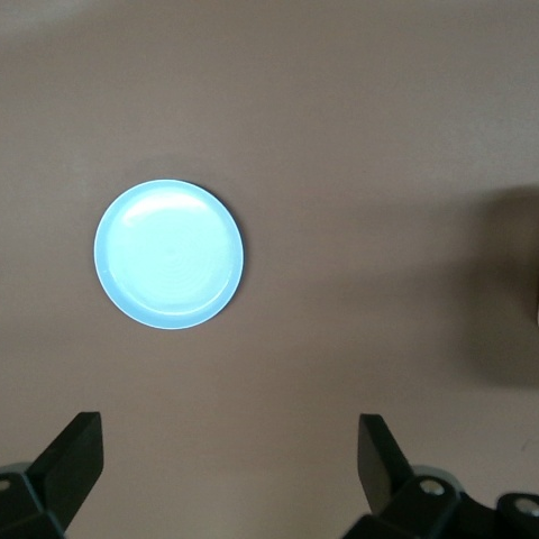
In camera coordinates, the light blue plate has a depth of 542mm.
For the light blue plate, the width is 185mm.
